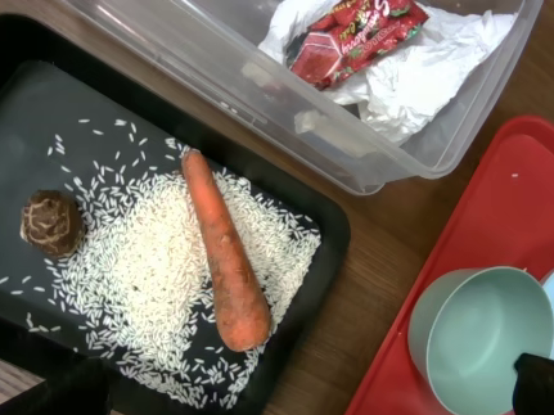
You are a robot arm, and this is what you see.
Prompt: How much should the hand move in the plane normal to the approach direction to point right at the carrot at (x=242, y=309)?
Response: In the gripper frame, pointing the fingers straight at the carrot at (x=242, y=309) calls for a shift of 4.9 cm to the left and 9.6 cm down.

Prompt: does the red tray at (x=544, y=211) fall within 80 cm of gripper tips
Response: Yes

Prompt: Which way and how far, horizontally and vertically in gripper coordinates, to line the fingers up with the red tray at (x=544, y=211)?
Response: It's 22.0 cm to the right and 8.5 cm down in the gripper's frame.

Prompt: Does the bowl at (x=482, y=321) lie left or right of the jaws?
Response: Right!

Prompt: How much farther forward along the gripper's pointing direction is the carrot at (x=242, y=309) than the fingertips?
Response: I'd say 15.7 cm.

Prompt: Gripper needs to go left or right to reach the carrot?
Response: Left, that's it.

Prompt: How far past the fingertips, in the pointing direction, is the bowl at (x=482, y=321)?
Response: Estimated 22.6 cm.

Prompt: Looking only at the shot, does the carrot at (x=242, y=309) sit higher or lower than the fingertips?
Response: In the shot, the carrot at (x=242, y=309) appears higher than the fingertips.

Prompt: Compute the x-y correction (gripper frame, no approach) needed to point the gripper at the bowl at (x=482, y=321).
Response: In the gripper's own frame, pointing the fingers straight at the bowl at (x=482, y=321) calls for a shift of 14.8 cm to the right and 16.1 cm down.

